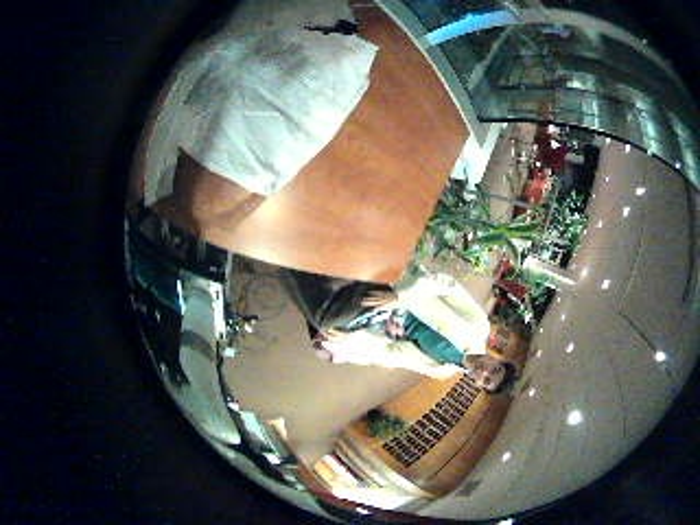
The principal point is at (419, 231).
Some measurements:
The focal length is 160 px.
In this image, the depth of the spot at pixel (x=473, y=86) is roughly 810 millimeters.
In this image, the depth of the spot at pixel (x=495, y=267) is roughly 3377 millimeters.
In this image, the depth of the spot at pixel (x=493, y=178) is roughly 2597 millimeters.
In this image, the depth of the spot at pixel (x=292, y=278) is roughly 661 millimeters.
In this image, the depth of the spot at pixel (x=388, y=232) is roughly 429 millimeters.
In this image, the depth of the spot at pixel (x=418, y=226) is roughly 509 millimeters.
